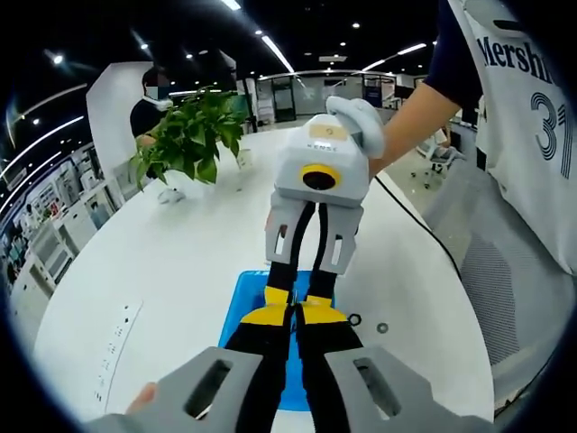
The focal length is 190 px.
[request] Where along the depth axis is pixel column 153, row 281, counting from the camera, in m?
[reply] 0.296m
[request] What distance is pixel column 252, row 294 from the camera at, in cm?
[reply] 25.2cm
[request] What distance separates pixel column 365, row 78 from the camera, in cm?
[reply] 482.2cm
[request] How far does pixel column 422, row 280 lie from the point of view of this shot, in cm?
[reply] 24.1cm
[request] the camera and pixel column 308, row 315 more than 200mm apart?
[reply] No
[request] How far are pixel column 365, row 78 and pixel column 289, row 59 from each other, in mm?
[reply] 2637mm
